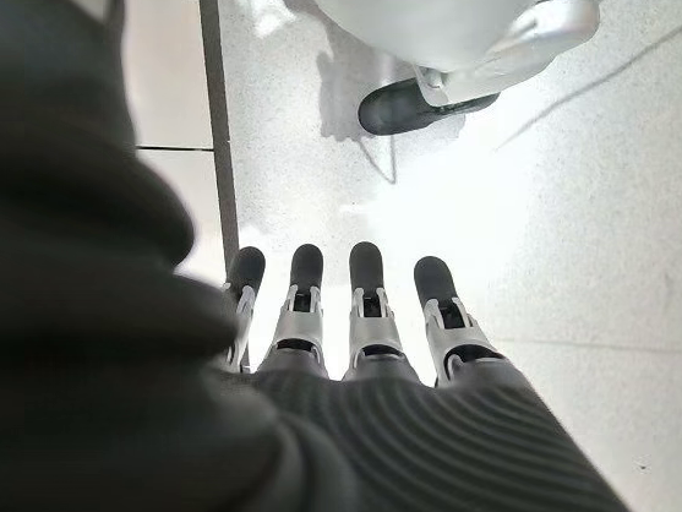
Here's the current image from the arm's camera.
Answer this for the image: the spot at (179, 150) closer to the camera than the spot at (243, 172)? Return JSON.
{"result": true}

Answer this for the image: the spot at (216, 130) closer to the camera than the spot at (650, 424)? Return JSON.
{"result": true}

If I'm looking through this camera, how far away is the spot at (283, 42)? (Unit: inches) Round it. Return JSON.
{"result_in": 19}

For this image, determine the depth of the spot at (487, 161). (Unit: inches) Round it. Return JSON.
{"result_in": 20}

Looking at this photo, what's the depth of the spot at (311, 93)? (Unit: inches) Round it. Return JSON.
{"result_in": 20}

